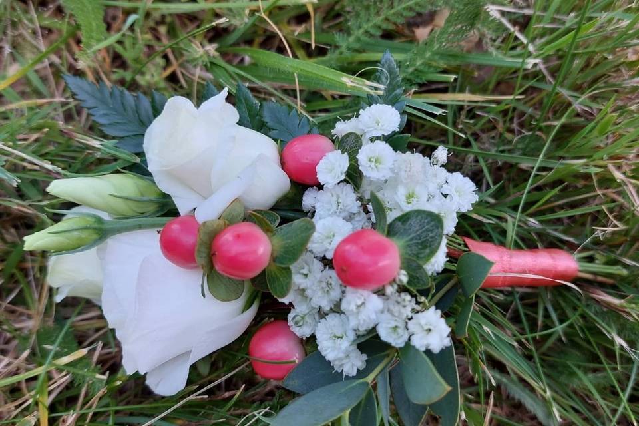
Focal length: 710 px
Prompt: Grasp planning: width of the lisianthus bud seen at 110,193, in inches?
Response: 0.3 inches

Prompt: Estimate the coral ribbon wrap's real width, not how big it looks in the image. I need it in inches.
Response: 0.3 inches

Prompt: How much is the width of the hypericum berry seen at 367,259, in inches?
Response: 0.5 inches

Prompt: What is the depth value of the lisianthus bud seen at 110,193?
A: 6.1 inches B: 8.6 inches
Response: A

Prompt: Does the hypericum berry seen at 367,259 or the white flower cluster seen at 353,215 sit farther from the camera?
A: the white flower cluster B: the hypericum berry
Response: A

